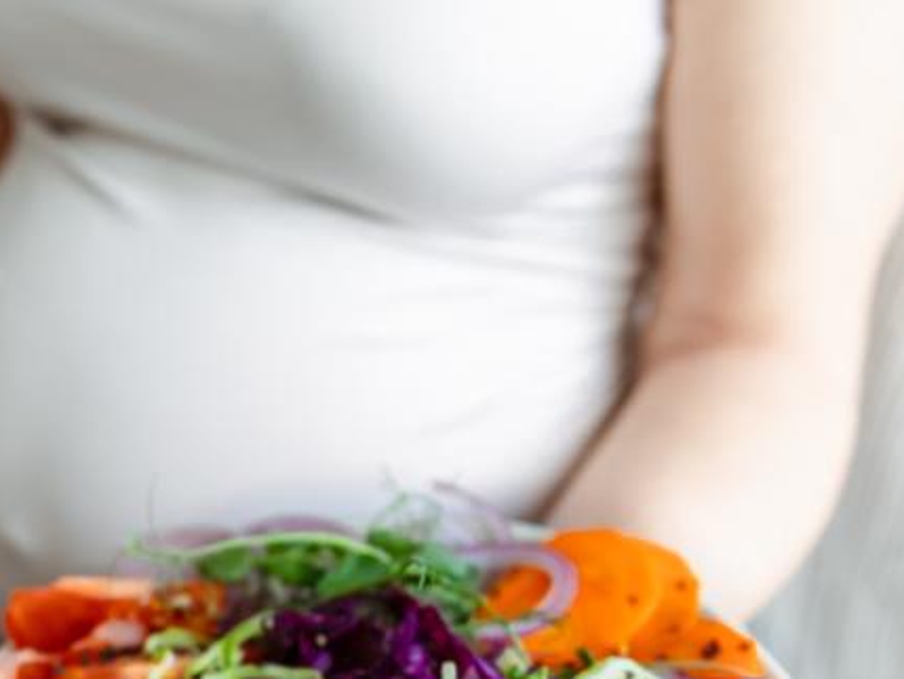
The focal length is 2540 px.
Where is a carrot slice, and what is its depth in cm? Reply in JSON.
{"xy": [599, 597], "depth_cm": 67.0}
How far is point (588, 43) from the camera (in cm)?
75.4
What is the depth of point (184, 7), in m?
0.776
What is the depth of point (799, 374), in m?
0.760
